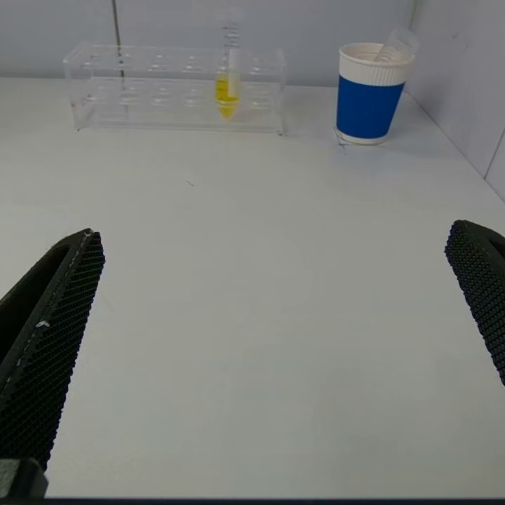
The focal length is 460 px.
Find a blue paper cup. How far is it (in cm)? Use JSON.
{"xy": [372, 79], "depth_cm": 45.5}
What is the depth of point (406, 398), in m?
0.252
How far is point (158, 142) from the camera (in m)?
0.495
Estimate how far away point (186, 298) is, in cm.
30.8
